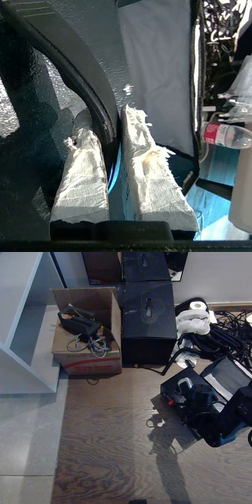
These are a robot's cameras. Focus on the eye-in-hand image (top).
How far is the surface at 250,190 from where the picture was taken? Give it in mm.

Depth: 838 mm.

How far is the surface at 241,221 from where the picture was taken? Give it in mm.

Depth: 848 mm.

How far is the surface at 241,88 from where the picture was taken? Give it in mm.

Depth: 607 mm.

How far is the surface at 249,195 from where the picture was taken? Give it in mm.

Depth: 839 mm.

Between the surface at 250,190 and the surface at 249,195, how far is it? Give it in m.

About 0.016 m apart.

